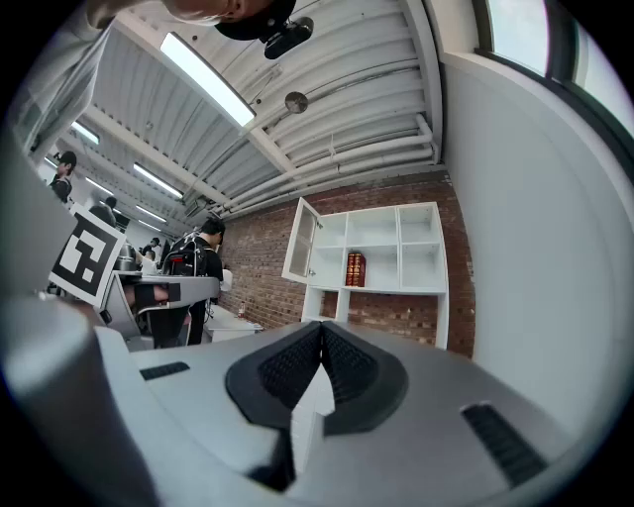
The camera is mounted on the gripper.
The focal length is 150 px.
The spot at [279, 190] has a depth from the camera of 206 cm.
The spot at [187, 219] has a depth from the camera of 360 cm.
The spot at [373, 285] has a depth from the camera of 118 cm.
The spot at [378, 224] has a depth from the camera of 132 cm.
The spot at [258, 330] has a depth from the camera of 144 cm.
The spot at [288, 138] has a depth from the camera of 166 cm.
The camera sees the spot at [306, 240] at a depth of 121 cm.
